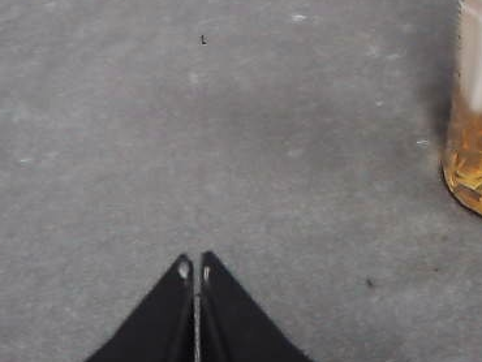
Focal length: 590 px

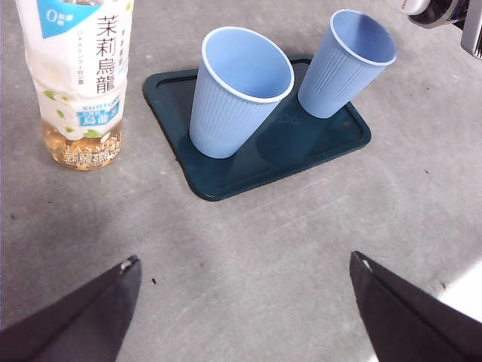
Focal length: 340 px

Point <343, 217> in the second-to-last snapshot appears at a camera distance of 287mm.
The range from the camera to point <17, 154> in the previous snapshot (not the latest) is 368mm.
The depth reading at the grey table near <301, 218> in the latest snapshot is 367mm.
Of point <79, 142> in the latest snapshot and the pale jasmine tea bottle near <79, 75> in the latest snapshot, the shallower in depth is the pale jasmine tea bottle near <79, 75> in the latest snapshot.
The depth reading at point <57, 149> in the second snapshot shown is 282mm.
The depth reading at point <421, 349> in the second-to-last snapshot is 232mm.
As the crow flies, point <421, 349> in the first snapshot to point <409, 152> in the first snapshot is 115mm.
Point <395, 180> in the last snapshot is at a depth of 446mm.
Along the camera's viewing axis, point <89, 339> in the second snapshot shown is 90mm out.
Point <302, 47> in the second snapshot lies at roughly 510mm from the camera.
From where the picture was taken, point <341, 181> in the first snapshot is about 306mm away.
